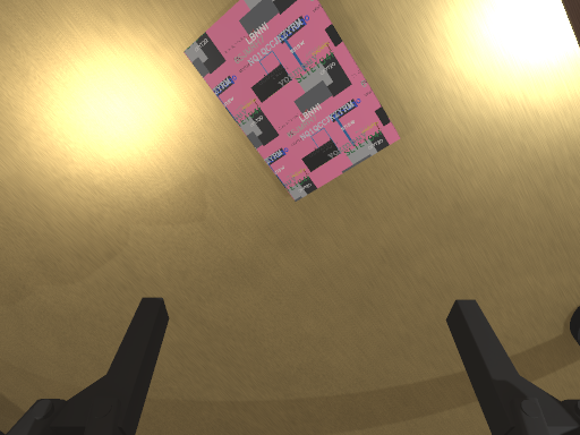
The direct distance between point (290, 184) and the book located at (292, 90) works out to 0.090 metres.
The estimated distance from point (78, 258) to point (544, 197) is 0.546 metres.
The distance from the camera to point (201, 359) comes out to 0.538 metres.
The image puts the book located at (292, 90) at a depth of 0.330 metres.
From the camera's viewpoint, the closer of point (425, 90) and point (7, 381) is point (425, 90).
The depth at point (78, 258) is 0.484 metres.
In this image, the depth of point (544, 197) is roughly 0.362 metres.
